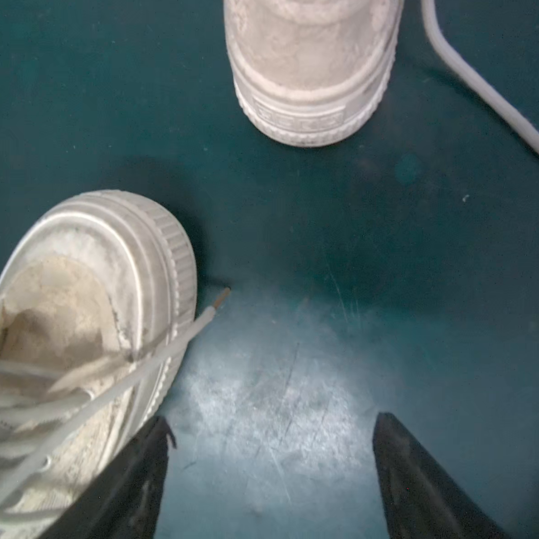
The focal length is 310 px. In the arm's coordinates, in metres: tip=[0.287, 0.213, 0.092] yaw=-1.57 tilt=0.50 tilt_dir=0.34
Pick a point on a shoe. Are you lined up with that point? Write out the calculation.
Shoe: pixel (309, 46)
Going straight down, the gripper lands at: (285, 358)
Offset right in the image ≈ 0.014 m
Offset up in the image ≈ 0.122 m
Image right, in the arm's axes = (cos(yaw), sin(yaw)) = (cos(-1.57), sin(-1.57)) = (0.001, -1.000)
Image up, in the arm's axes = (-sin(yaw), cos(yaw)) = (1.000, 0.001)
Move = offset right · image right + offset up · image up = 0.014 · (0.001, -1.000) + 0.122 · (1.000, 0.001) = (0.122, -0.014) m
Target = tip + move = (0.287, 0.213) + (0.122, -0.014) = (0.409, 0.199) m
Distance to move = √(0.122² + (-0.014)²) = 0.123 m
Lined up (within 0.02 m)? 0.123 ≥ 0.02, so no
